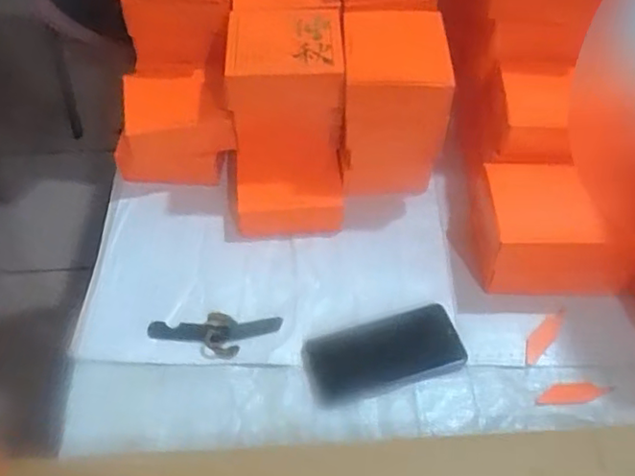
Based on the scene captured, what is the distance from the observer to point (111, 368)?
66.7cm

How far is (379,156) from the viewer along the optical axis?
787 millimetres

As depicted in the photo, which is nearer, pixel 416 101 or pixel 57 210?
pixel 416 101

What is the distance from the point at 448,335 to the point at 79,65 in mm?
1513

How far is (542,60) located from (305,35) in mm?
296

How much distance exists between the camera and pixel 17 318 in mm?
1441

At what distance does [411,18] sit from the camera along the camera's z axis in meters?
0.737

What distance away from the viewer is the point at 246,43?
2.210 ft

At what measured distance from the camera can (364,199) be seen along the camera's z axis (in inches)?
32.12

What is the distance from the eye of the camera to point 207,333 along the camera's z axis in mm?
680

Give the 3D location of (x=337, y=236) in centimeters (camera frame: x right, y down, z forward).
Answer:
(2.4, -0.2, 77.4)

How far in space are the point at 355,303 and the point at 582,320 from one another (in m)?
0.254

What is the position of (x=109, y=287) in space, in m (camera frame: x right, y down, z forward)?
(-0.238, 0.057, 0.716)

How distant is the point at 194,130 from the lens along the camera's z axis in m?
0.757

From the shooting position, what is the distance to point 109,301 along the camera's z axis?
0.704 m

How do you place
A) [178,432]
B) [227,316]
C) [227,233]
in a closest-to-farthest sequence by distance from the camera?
[178,432], [227,316], [227,233]

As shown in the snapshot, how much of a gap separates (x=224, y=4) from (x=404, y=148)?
27.3 cm

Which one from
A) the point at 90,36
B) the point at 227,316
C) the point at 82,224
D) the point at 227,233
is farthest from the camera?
the point at 82,224

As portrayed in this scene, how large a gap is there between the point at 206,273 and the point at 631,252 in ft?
1.525

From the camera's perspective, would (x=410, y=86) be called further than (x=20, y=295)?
No

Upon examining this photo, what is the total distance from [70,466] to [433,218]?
49.0 cm

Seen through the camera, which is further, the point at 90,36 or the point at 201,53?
the point at 90,36

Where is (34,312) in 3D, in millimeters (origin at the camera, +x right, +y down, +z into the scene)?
(-661, 173, 1455)
